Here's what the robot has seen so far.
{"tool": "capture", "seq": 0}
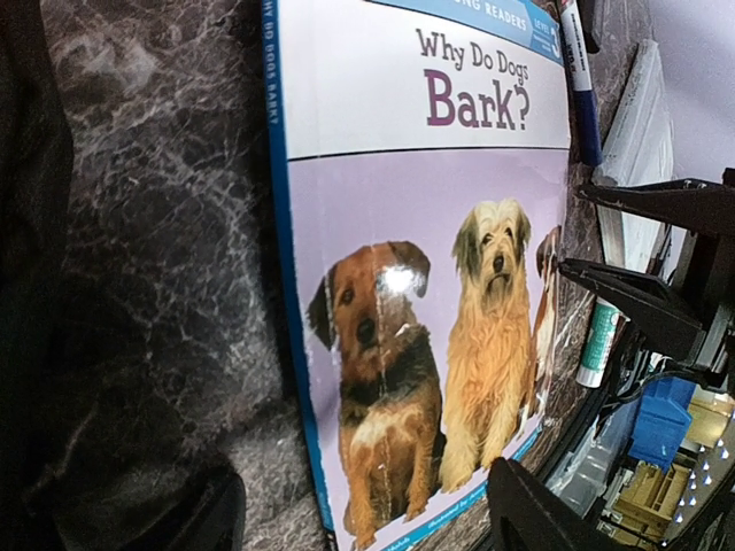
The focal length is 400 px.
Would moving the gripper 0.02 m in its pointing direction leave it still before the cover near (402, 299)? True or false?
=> True
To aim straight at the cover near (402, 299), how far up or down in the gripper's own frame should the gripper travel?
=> Up: 0.036 m
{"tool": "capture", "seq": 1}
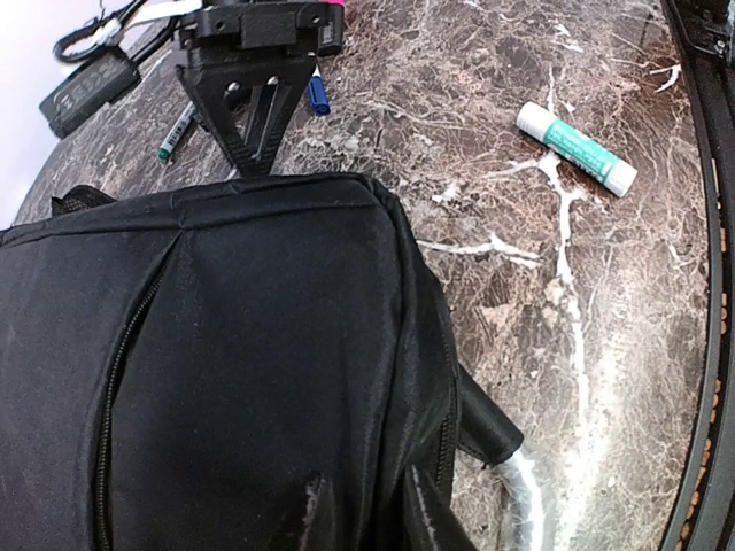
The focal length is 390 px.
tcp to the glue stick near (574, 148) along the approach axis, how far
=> 0.153 m
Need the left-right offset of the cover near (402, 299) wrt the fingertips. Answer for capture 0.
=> Right: 0.010 m
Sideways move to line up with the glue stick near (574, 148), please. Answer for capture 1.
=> Right: 0.125 m
